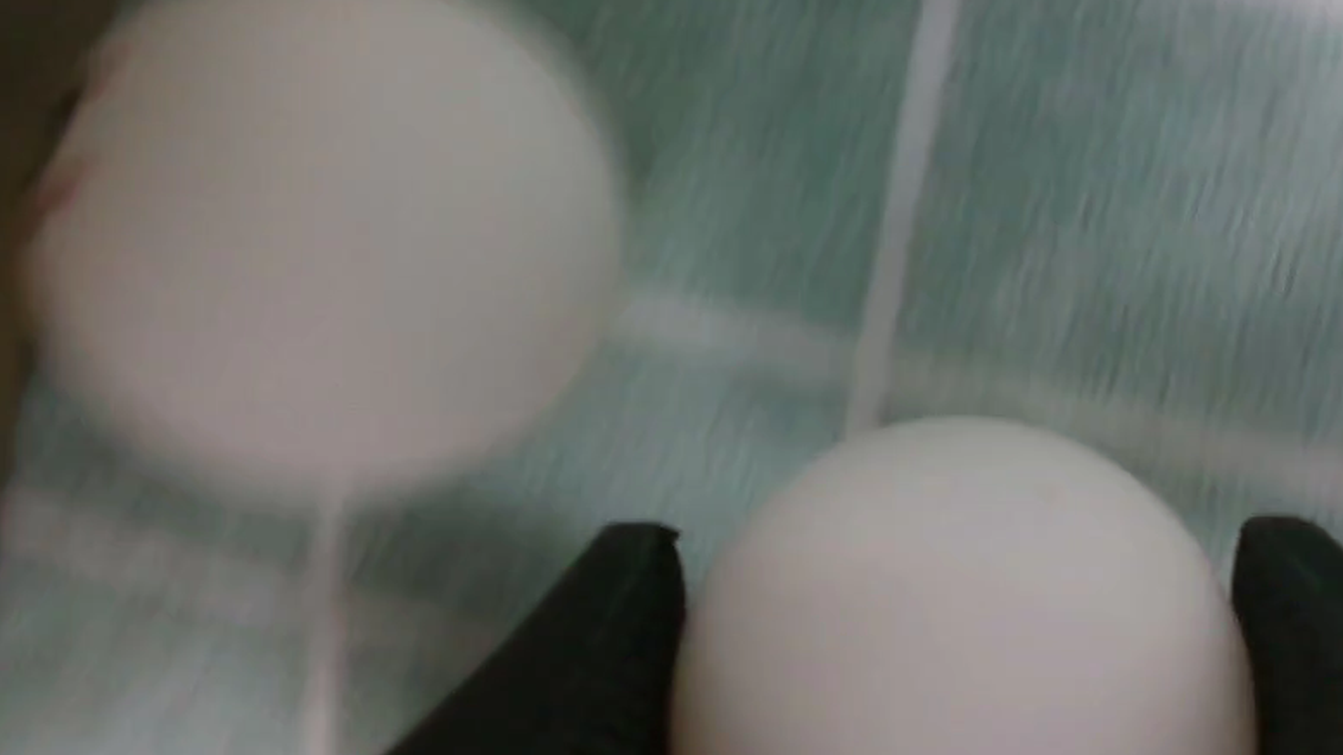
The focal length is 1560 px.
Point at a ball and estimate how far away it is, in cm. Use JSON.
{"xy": [963, 653], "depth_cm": 9.6}
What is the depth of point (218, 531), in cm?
15.1
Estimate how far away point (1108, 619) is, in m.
0.10
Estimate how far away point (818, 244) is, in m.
0.13
